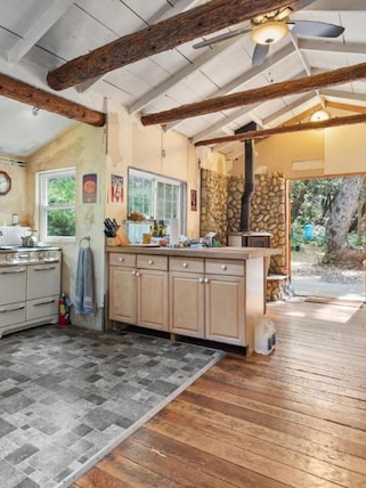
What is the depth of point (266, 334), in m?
3.229
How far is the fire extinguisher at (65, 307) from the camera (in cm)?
421.1
